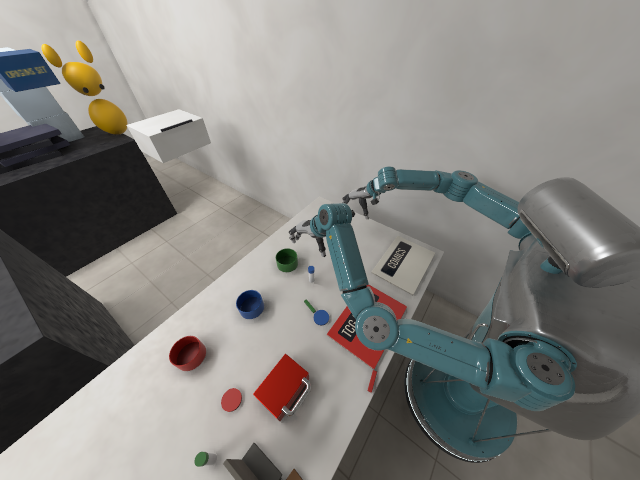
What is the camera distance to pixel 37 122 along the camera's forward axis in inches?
64.42

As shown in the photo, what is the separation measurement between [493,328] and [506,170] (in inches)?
31.17

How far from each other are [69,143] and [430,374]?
2696 mm

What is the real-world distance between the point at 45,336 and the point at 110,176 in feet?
5.126

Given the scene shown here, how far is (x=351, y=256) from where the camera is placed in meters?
0.558

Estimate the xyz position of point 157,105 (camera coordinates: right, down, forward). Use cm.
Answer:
(-179.4, -148.5, 260.0)

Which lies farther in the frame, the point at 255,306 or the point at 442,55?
the point at 442,55

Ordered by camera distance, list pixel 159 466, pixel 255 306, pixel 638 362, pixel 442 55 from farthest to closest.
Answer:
1. pixel 442 55
2. pixel 255 306
3. pixel 159 466
4. pixel 638 362

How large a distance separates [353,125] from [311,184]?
60.9 centimetres

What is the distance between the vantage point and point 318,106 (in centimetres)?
140.4

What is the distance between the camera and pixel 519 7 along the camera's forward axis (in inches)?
29.75

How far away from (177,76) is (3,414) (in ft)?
7.889

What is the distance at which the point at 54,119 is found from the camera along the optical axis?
1.692m

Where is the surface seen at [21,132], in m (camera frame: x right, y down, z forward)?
(-1.981, -0.713, 1.562)

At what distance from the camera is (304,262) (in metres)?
1.014

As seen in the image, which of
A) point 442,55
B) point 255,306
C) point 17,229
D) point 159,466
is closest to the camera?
point 159,466

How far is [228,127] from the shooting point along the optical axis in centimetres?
205.8

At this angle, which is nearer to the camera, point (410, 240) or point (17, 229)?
point (410, 240)

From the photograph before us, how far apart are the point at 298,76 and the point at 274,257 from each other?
1081 mm

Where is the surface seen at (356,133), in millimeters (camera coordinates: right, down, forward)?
(211, -615, 1359)

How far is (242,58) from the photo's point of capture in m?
1.530

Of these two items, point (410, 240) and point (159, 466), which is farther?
point (410, 240)

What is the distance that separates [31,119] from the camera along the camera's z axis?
161.0 cm
